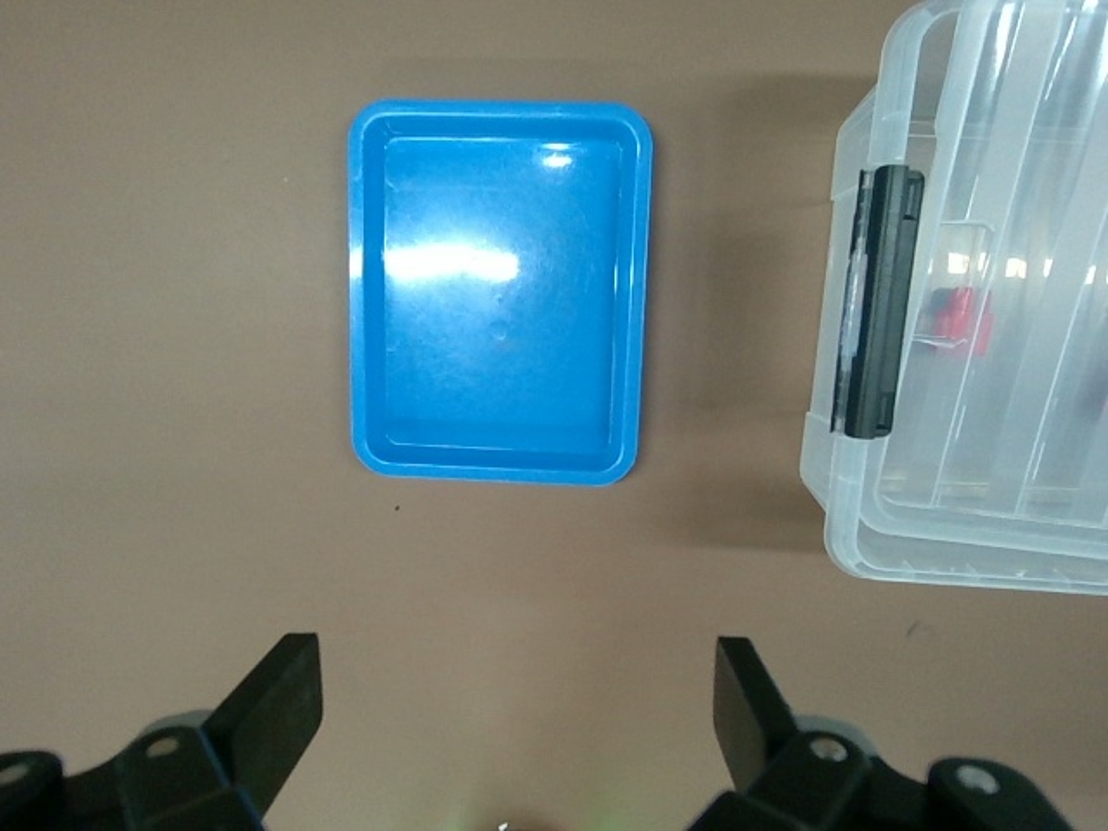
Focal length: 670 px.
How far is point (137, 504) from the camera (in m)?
0.675
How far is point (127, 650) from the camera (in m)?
0.702
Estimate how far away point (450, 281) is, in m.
0.621
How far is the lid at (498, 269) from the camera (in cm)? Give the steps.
Real size ≈ 32.8 cm
Opposite edges: (493, 478), (502, 103)
Apparent size = sqrt((502 - 493)^2 + (478 - 103)^2) = 375 px
Distance from the camera = focal length * real size / apparent size = 670 * 32.8 / 375 = 58.6 cm
